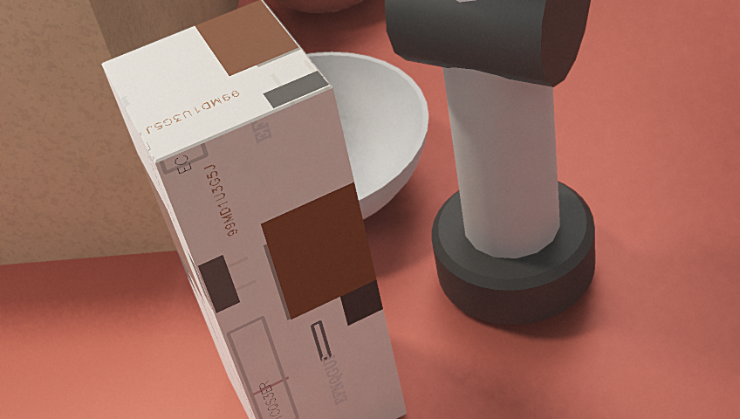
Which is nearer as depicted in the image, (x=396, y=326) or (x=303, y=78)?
(x=303, y=78)

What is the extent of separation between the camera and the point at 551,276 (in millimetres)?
547

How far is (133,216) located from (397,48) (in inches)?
8.71

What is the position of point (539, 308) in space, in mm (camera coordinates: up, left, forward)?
(-50, -86, 558)

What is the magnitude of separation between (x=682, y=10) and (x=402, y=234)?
0.261 metres

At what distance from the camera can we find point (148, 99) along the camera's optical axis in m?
0.410

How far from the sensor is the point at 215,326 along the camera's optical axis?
48.0 centimetres

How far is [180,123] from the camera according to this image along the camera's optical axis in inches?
15.64

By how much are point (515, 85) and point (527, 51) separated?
0.037 metres

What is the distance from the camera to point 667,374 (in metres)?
0.535

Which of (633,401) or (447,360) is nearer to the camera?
(633,401)

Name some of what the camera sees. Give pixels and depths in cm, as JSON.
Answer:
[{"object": "box", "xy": [263, 214], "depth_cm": 42.1}]

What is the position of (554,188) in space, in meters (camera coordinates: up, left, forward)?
(0.010, -0.090, 0.542)

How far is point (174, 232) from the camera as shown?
1.524ft

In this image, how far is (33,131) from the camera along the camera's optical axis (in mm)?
586

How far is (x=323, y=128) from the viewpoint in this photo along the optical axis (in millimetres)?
409

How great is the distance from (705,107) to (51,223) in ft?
1.285

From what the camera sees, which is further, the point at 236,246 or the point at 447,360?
the point at 447,360
